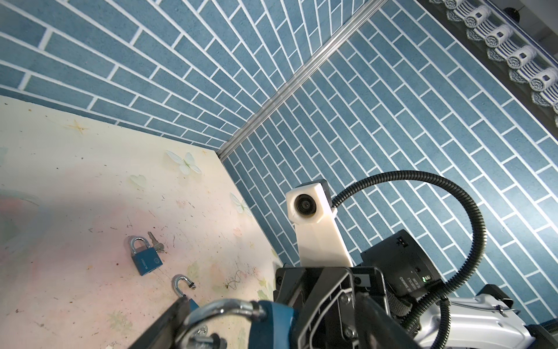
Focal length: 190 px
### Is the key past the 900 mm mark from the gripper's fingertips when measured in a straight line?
no

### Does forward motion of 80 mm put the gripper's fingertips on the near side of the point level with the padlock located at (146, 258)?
yes

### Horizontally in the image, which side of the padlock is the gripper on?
right

